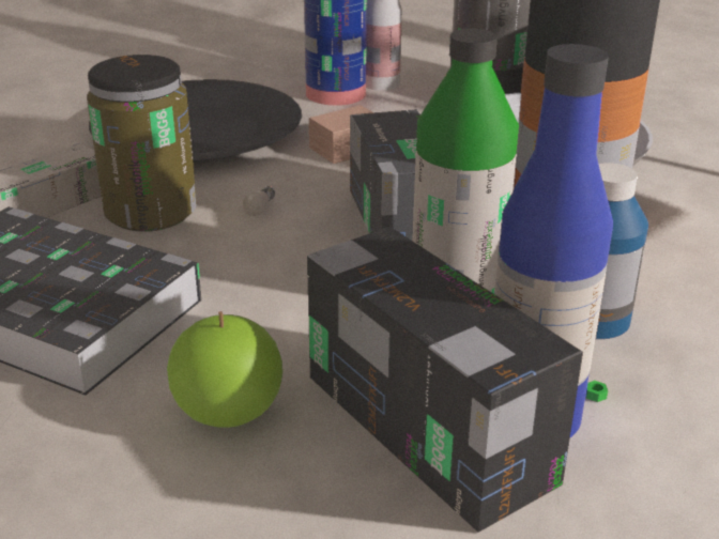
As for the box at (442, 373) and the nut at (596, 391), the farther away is the nut.
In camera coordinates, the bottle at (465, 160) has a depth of 63 cm.
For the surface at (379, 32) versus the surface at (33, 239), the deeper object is the surface at (379, 32).
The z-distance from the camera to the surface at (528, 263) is 52 cm.
